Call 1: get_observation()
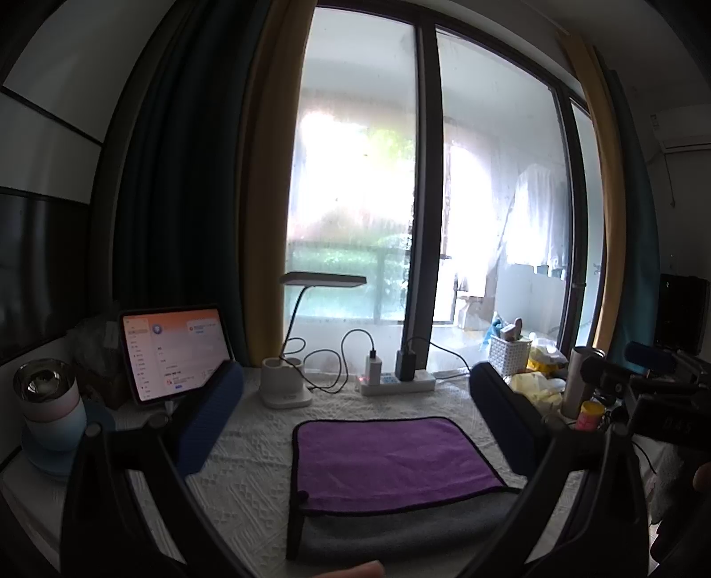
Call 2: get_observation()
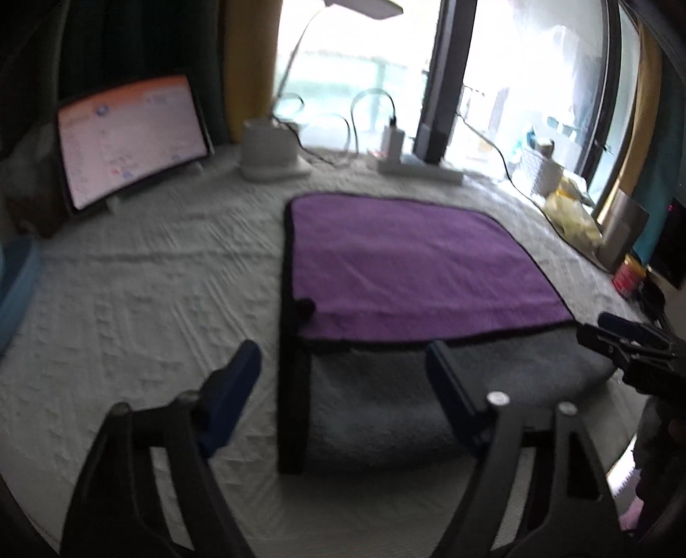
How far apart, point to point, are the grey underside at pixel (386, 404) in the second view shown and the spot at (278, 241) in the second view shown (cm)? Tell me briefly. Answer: About 16.7 cm, straight-line.
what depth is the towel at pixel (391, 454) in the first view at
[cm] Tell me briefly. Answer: 36.9 cm from the camera.
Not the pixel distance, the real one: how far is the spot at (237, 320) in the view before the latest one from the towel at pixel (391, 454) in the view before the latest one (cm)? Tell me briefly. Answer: About 43.1 cm apart.
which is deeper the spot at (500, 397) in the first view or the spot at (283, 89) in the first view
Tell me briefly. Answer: The spot at (283, 89) in the first view is the farther one.
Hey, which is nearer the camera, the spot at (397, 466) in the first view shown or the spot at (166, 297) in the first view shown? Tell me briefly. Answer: That would be the spot at (397, 466) in the first view shown.
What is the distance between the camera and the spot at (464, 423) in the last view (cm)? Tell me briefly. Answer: 6.8 cm or so.
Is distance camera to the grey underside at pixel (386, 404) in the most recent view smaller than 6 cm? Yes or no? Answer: no
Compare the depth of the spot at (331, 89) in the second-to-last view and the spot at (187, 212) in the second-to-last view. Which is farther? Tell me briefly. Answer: It would be the spot at (331, 89) in the second-to-last view.
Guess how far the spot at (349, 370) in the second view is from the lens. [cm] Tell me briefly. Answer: I'd estimate 14.3 cm.
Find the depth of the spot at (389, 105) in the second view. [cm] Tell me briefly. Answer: Roughly 53.0 cm from the viewpoint.
